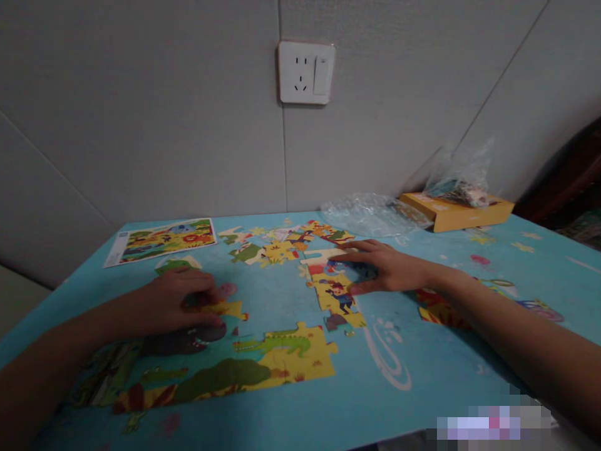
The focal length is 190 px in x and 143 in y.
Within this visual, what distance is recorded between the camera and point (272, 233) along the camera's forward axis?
0.424 m

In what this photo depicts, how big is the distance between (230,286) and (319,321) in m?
0.148

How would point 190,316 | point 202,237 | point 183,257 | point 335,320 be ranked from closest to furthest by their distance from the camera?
point 190,316 → point 335,320 → point 183,257 → point 202,237

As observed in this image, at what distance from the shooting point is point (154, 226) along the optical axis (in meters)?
0.453

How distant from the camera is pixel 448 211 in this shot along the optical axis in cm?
42.0

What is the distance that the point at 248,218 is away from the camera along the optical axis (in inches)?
19.23

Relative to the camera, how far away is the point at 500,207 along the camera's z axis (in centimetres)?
43.8

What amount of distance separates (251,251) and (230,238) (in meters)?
0.072

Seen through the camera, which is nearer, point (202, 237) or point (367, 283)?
point (367, 283)

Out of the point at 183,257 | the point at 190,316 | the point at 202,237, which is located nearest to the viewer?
the point at 190,316

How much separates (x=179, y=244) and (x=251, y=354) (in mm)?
285

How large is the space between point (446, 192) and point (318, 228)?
1.086 ft

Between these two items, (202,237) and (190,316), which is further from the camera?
(202,237)

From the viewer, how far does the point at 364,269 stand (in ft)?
1.091

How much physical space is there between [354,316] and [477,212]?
0.417 m

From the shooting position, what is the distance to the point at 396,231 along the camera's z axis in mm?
412

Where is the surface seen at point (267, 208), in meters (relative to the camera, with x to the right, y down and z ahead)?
(-0.085, -0.055, 0.495)

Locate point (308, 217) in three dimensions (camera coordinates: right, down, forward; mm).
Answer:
(20, -26, 488)

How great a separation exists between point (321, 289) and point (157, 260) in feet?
0.977

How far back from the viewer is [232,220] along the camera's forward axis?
478mm

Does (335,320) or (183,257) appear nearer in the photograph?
(335,320)

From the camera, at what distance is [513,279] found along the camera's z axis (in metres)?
0.316

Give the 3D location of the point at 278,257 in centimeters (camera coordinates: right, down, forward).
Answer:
(-4.1, 7.7, 35.7)
